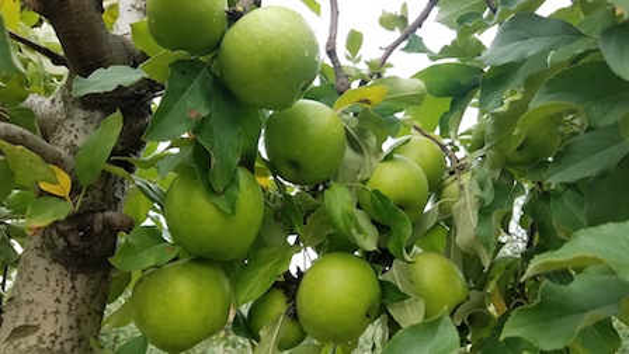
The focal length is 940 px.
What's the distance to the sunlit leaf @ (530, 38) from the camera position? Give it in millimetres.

around 767 millimetres

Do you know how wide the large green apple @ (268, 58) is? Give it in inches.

around 3.1 inches

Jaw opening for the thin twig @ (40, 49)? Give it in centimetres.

around 0.7 centimetres

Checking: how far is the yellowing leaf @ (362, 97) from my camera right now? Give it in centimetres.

around 81.6 centimetres

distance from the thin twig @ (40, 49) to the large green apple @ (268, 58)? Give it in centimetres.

around 21.1 centimetres

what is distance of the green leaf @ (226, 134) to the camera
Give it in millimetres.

around 713 millimetres

